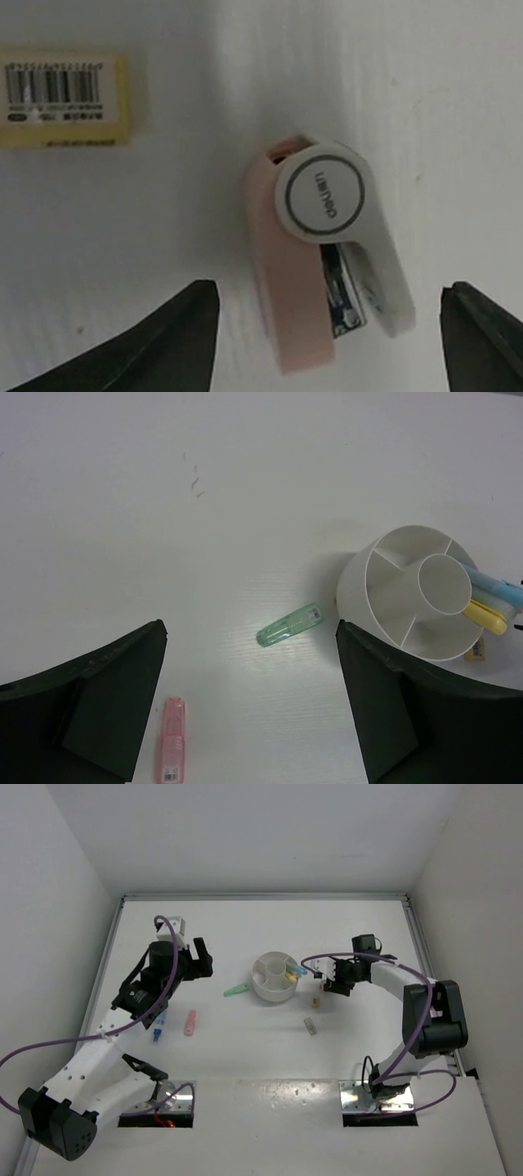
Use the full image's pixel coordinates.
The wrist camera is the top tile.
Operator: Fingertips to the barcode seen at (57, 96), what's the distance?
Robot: 8.0 cm
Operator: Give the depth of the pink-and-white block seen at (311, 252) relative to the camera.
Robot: 16.2 cm
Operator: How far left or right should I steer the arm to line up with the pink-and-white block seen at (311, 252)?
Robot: 0.4 cm left
